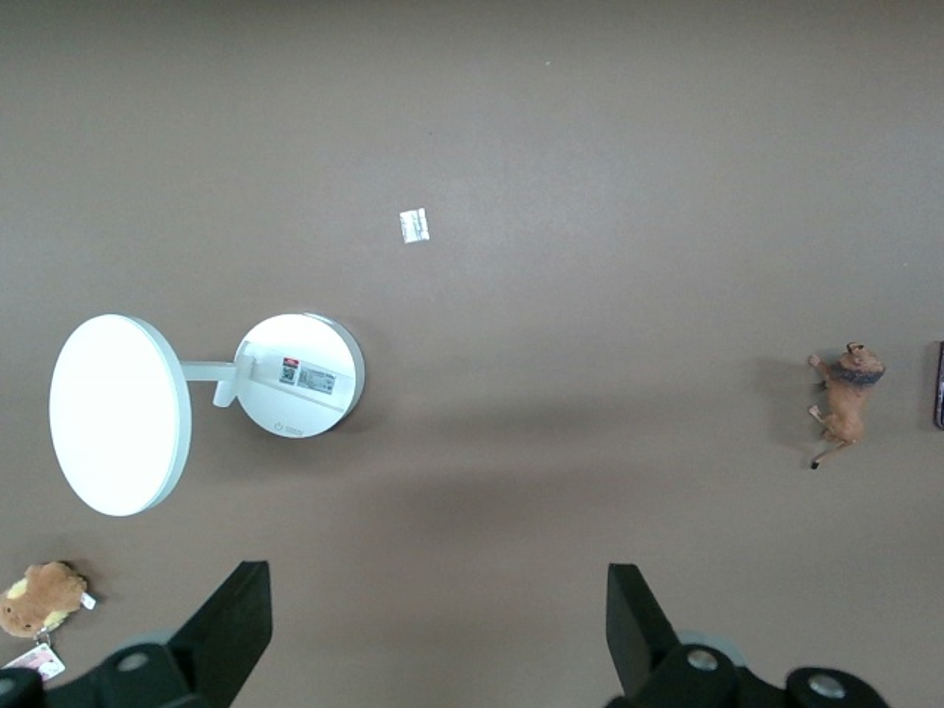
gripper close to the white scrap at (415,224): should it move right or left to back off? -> right
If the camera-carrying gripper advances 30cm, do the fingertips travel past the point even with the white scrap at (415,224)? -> nope
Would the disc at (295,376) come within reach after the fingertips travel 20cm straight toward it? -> nope
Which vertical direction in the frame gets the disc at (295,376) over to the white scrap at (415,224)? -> up
